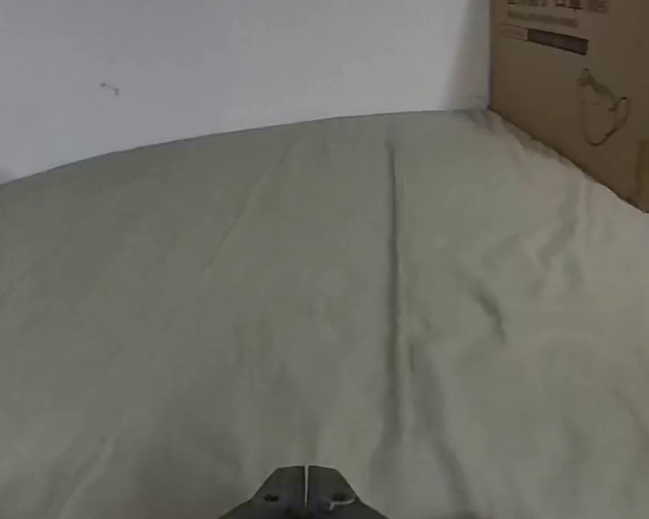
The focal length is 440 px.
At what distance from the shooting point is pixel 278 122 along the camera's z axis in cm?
102.9

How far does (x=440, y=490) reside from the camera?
246 millimetres

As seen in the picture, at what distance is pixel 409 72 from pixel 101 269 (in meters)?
0.826

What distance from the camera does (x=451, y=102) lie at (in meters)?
1.043

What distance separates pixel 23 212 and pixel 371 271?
0.716 metres

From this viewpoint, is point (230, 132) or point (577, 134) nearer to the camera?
point (577, 134)

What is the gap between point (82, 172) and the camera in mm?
912

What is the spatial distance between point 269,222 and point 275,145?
35.3cm

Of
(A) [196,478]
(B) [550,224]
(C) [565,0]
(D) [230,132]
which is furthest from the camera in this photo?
(D) [230,132]

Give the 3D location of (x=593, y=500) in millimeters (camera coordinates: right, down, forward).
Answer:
(174, 150, 222)

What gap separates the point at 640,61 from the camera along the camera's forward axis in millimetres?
497

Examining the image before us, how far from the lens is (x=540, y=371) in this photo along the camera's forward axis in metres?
0.320

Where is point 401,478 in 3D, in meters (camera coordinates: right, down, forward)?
(0.050, 0.138, 0.256)

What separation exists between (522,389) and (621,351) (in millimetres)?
112

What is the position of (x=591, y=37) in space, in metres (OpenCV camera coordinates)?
(0.442, -0.372, 0.595)

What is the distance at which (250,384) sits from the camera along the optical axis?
1.105 feet

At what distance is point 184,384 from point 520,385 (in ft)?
0.877

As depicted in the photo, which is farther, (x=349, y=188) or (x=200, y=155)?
(x=200, y=155)

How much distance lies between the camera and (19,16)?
2.628ft

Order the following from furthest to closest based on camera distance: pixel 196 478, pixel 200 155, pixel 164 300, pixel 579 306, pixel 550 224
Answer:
pixel 200 155 → pixel 550 224 → pixel 164 300 → pixel 579 306 → pixel 196 478

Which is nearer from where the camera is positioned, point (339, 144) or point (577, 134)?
point (577, 134)

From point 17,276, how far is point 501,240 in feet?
2.078

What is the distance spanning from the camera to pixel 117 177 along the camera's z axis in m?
0.828
